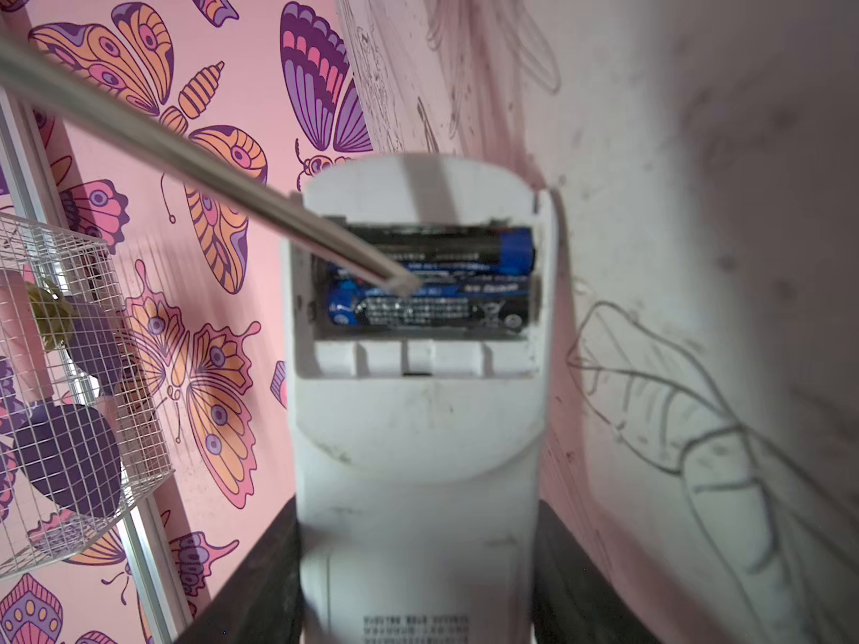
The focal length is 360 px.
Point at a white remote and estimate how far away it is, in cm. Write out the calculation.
Pixel: (419, 446)
Edges: (288, 399), (547, 399)
Apparent size = 547 - 288 = 259 px
Real size: about 5.3 cm
Depth = focal length * real size / apparent size = 360 * 5.3 / 259 = 7.4 cm
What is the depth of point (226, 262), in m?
0.465
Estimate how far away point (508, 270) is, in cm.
7.5
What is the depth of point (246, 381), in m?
0.470
